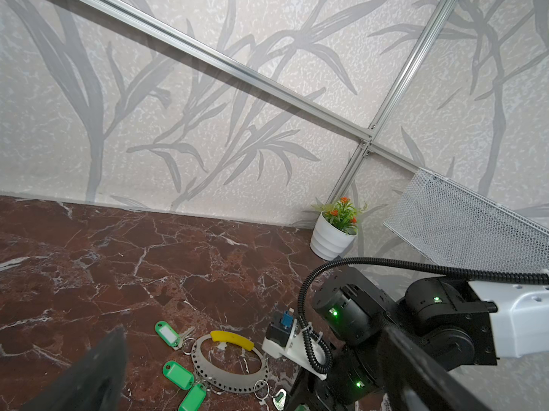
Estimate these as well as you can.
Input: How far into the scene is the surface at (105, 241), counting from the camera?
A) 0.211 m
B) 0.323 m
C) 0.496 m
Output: C)
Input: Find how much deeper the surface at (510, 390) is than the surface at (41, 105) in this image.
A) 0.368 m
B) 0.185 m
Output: B)
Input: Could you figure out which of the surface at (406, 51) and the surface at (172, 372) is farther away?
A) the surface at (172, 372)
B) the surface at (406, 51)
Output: B)
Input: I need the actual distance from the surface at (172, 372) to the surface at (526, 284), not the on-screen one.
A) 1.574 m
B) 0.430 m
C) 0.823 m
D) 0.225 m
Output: B)
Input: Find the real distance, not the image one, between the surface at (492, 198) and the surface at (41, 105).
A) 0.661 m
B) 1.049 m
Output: B)
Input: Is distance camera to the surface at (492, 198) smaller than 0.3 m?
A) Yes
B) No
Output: B)
